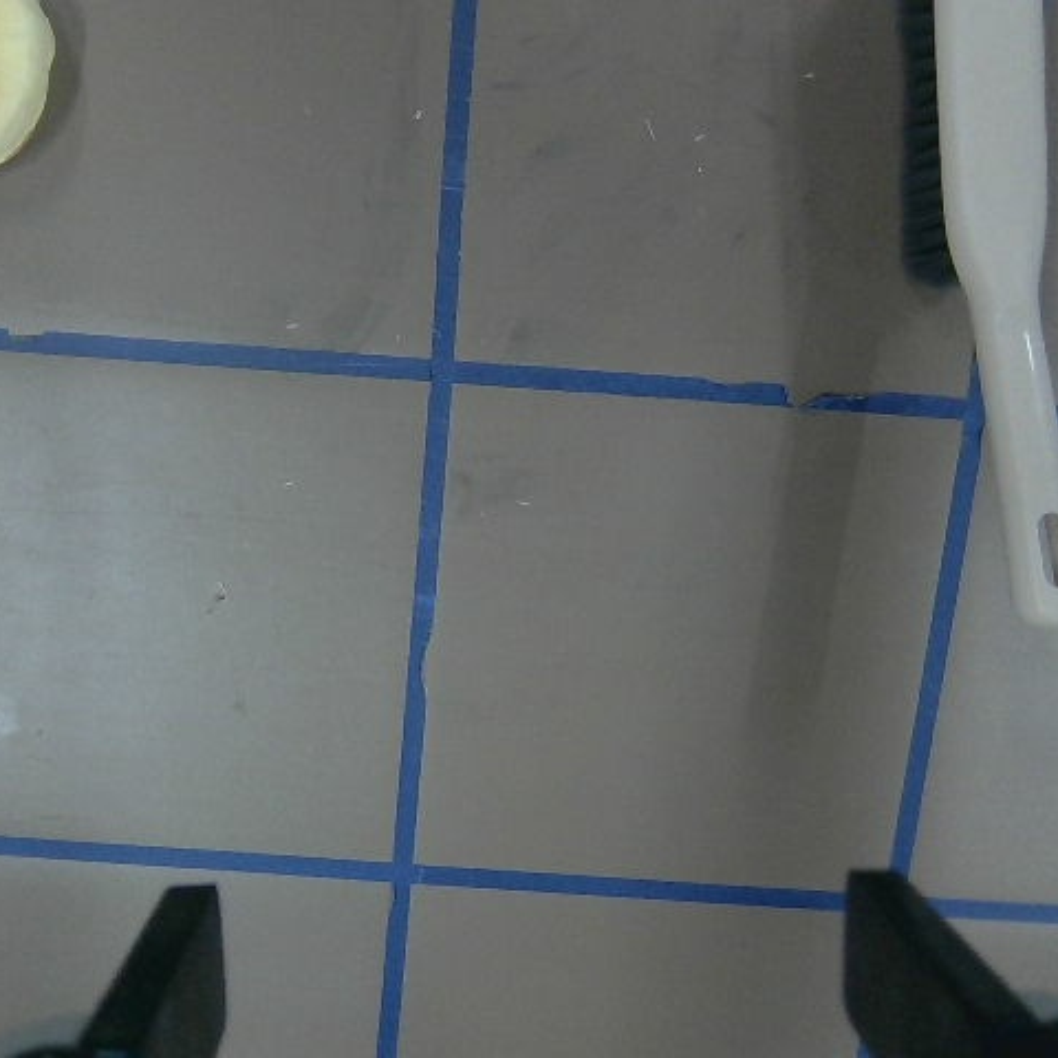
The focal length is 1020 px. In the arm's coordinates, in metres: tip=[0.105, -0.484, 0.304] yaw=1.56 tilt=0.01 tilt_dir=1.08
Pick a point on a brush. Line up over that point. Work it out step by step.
Brush: at (977, 98)
Where the gripper would land: (475, 586)
Error right in the image ~ 0.187 m
Error up in the image ~ 0.190 m
Image right, in the arm's axes = (cos(yaw), sin(yaw)) = (cos(1.56), sin(1.56)) = (0.011, 1.000)
Image up, in the arm's axes = (-sin(yaw), cos(yaw)) = (-1.000, 0.011)
Move = error right * image right + error up * image up = 0.187 * (0.011, 1.000) + 0.190 * (-1.000, 0.011) = (-0.188, 0.189) m
Target = tip + move = (0.105, -0.484) + (-0.188, 0.189) = (-0.083, -0.295) m
Length of the move = sqrt((-0.188)**2 + 0.189**2) = 0.267 m
Lined up already (within 0.02 m)? 0.267 >= 0.02, so no
